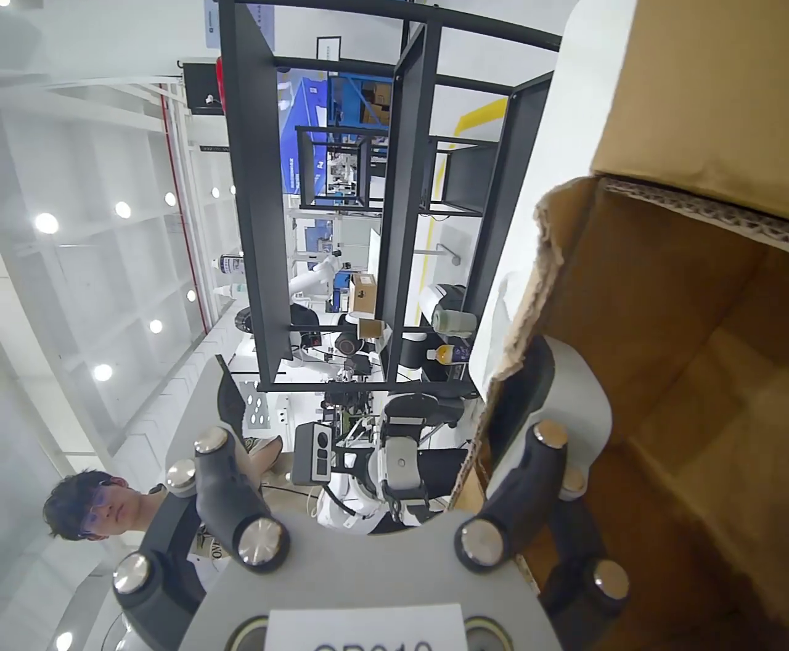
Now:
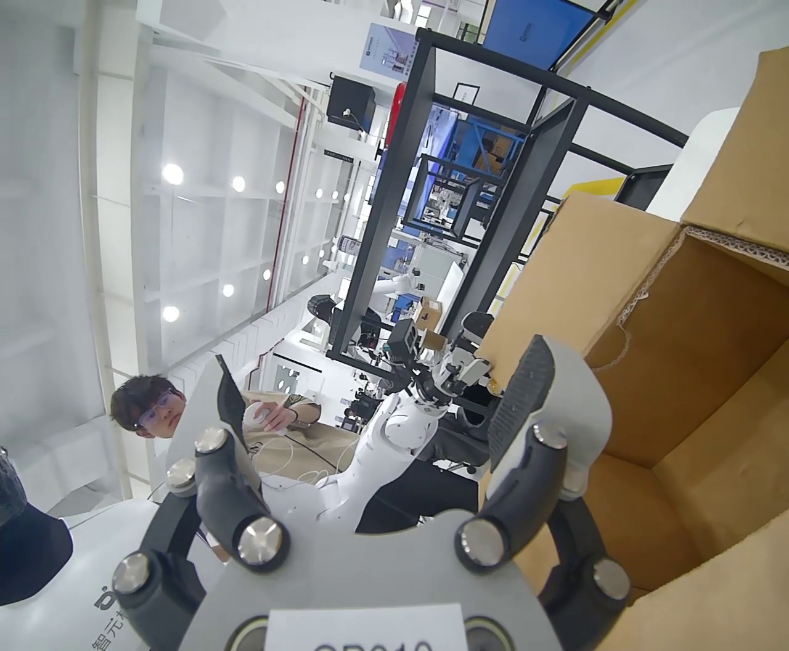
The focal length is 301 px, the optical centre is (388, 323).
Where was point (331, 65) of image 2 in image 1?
[175, 53]
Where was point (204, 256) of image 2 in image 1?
[114, 300]
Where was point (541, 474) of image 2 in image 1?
on the gripper
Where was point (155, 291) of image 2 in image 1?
[74, 355]
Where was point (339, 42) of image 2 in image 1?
[179, 22]
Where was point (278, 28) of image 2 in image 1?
[106, 26]
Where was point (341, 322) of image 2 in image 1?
[258, 348]
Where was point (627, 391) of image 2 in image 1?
hidden
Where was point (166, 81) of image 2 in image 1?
[2, 124]
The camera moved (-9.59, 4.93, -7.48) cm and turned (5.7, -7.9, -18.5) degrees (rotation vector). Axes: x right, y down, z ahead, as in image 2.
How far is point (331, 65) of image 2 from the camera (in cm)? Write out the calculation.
Same point in image 1: (175, 53)
Lens distortion: too large to triangulate
Estimated depth ≈ 287.1 cm
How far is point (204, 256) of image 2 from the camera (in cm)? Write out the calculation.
Same point in image 1: (114, 300)
Lens distortion: too large to triangulate
Estimated depth ≈ 436.8 cm
